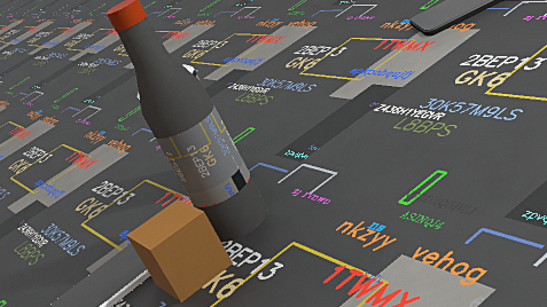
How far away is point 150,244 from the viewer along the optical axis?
73.6cm

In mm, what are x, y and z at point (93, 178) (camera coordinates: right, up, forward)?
(-231, -32, 1129)

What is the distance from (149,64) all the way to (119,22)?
4.4 centimetres

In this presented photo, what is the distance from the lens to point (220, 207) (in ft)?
2.60

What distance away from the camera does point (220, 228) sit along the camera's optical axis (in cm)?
80.3

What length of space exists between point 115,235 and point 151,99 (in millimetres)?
234

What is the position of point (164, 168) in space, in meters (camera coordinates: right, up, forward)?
(-0.129, -0.018, 1.044)

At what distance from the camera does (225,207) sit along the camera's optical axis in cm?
79.2

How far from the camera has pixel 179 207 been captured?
0.78 m

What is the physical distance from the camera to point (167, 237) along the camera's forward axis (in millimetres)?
733

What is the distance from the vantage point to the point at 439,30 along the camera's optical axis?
3.384 ft

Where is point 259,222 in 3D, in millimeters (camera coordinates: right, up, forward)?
(-13, -64, 809)

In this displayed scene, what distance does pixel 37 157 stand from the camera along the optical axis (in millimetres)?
1326

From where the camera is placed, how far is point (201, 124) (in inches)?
30.10
